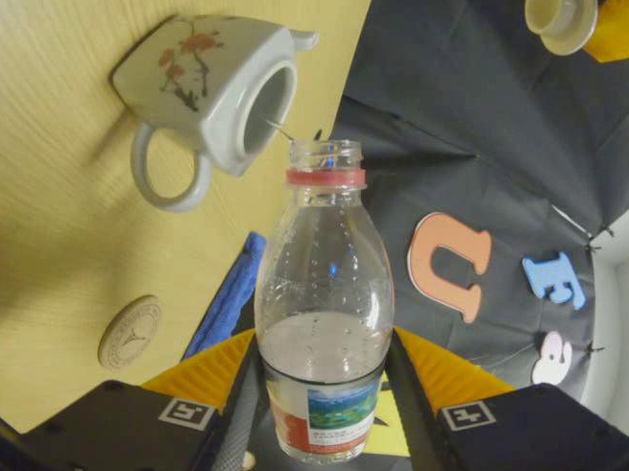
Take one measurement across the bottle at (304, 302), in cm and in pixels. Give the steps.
Actual size ≈ 5.2 cm
Edges: (254, 302), (393, 302)
Size in pixels = 393 − 254 = 139 px
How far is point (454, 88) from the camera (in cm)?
73.9
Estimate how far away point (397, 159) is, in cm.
78.0
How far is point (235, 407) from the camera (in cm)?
7.9
